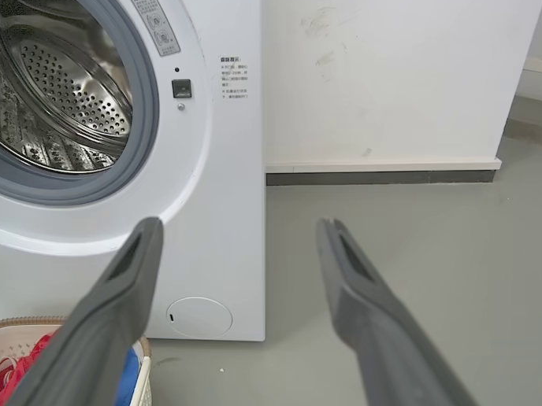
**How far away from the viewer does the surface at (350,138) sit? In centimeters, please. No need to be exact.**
113 centimeters

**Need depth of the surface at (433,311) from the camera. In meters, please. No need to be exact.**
0.81 meters

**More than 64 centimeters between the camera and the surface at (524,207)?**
Yes

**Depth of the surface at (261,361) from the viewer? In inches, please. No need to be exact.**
28 inches

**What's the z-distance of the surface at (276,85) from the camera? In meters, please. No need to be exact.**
1.01 meters

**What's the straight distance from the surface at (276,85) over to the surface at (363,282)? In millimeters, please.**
978 millimeters

